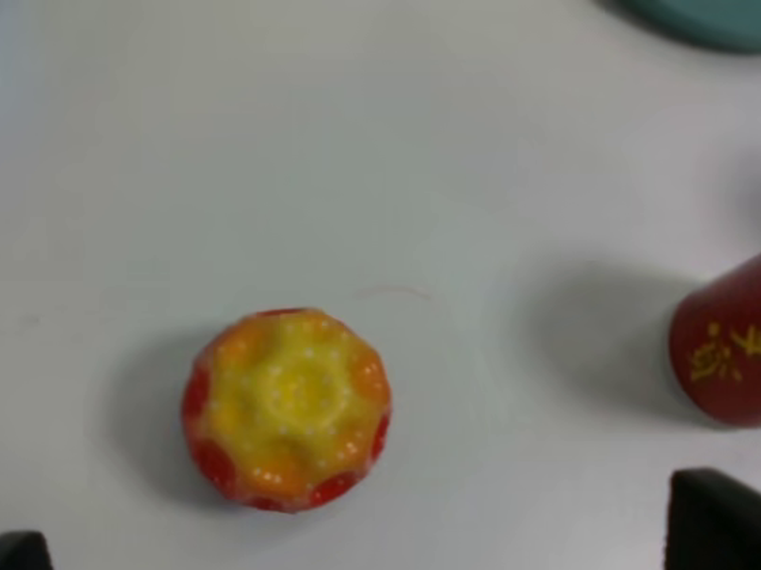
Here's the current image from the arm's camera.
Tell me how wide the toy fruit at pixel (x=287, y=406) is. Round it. 7 cm.
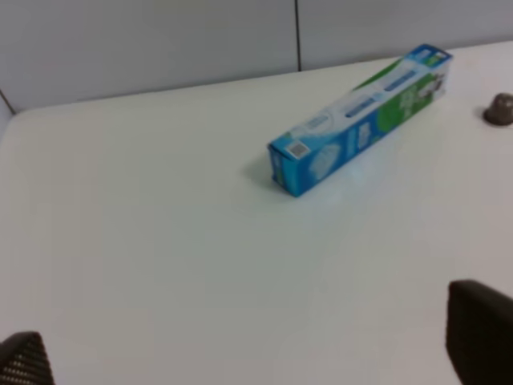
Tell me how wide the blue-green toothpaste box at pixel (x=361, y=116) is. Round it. 6 cm.
